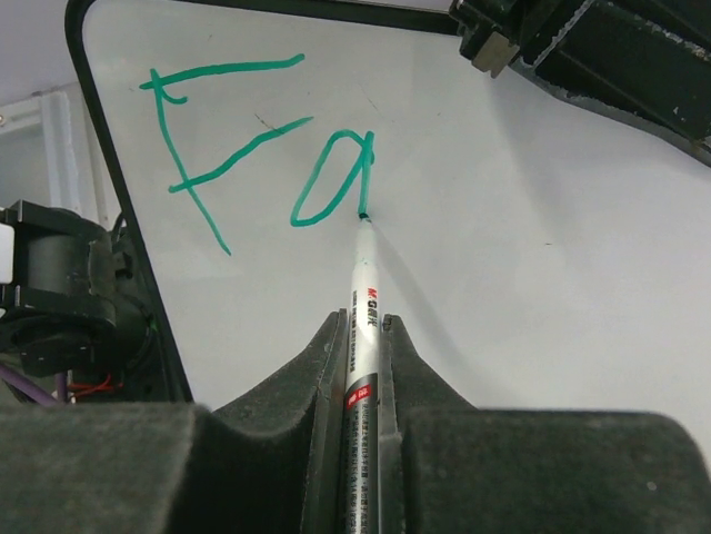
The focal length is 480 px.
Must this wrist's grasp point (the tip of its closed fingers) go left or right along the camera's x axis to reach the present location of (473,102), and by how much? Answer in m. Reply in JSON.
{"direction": "right", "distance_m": 0.033}

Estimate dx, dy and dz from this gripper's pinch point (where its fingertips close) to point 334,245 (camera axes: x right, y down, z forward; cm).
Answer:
(-1.2, -2.7, 5.0)

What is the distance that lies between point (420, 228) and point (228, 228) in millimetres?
82

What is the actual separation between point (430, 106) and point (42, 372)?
0.29 meters

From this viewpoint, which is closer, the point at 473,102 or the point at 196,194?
the point at 473,102

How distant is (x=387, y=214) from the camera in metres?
0.18

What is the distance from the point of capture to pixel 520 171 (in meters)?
0.16

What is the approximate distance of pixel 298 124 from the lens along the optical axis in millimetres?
169

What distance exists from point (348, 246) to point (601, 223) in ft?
0.31

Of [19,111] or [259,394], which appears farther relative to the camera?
[19,111]

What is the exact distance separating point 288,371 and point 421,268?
10.6cm

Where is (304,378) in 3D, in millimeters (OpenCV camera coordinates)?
(-10, 22, 95)

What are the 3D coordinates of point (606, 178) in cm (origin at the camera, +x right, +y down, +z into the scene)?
(8.3, -2.9, 15.3)

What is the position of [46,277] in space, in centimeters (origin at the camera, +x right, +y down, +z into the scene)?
(-16.9, 0.6, 27.3)

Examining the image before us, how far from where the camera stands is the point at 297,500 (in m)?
0.06

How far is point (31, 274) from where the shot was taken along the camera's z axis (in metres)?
0.27

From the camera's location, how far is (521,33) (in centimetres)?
10.4

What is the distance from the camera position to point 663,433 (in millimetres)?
32

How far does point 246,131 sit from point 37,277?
171 millimetres

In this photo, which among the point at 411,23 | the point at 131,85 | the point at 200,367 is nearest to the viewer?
the point at 411,23

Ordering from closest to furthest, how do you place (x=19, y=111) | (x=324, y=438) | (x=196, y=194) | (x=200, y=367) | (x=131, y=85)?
(x=324, y=438)
(x=131, y=85)
(x=196, y=194)
(x=200, y=367)
(x=19, y=111)

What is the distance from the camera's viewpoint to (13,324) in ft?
0.87

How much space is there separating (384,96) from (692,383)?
0.584 feet

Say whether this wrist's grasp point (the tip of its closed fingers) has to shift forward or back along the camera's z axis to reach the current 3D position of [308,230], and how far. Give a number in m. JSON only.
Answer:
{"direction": "forward", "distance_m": 0.049}

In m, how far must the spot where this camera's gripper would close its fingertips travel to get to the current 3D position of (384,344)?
0.03

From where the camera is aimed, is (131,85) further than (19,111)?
No

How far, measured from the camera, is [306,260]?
208 mm
